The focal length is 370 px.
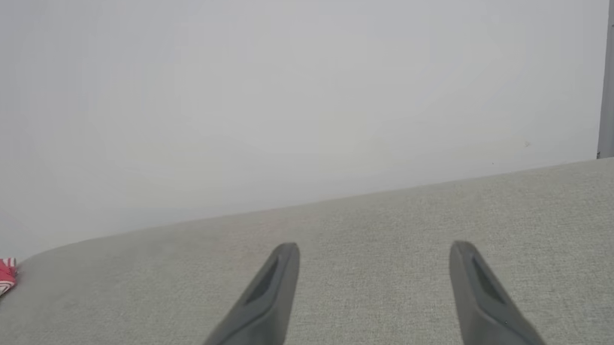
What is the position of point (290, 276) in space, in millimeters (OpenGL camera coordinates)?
(-4, -28, -99)

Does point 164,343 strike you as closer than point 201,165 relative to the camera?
Yes

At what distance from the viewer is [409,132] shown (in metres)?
0.55

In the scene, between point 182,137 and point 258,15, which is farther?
point 182,137

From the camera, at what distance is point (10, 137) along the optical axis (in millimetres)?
729

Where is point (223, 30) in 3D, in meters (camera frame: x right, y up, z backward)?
(-0.113, 0.196, -0.546)

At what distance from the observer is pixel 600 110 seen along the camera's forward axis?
1.540 feet

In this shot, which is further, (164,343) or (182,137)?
(182,137)

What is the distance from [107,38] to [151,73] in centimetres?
7.3

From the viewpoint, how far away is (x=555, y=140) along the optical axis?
0.50 meters

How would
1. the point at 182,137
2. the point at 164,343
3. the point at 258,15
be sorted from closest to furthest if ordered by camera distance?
the point at 164,343 < the point at 258,15 < the point at 182,137

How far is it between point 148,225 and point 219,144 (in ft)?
0.81

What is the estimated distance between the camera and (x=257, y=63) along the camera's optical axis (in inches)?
21.94

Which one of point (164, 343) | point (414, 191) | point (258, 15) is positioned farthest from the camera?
point (258, 15)

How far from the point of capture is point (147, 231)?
0.59m

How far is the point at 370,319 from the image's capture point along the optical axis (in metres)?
0.27

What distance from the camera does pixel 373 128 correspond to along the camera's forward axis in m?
0.56

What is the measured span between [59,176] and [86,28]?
0.987ft

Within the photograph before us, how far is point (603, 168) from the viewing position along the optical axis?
333 mm

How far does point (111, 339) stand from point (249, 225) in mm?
175

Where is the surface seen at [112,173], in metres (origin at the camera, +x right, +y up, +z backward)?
(-0.338, -0.003, -0.713)

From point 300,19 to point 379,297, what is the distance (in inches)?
15.25

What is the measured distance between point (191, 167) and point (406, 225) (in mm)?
432
